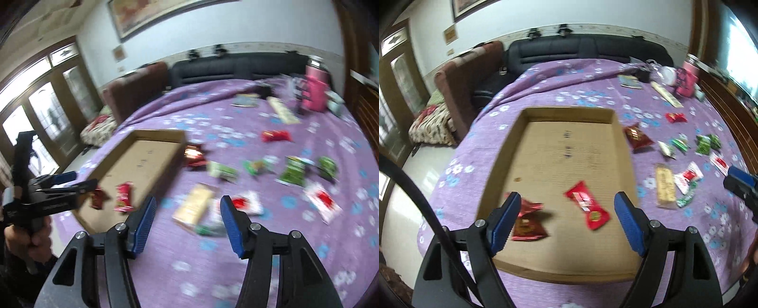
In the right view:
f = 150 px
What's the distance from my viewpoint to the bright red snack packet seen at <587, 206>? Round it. Its depth is about 7 in.
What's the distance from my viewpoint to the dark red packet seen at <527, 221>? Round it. Its depth is about 6 in.
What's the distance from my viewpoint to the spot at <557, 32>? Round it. Its depth is about 44 in.
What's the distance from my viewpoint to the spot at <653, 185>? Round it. Its depth is about 8 in.
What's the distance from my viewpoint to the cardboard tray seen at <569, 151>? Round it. Its depth is about 10 in.
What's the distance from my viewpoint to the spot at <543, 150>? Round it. Its depth is about 10 in.
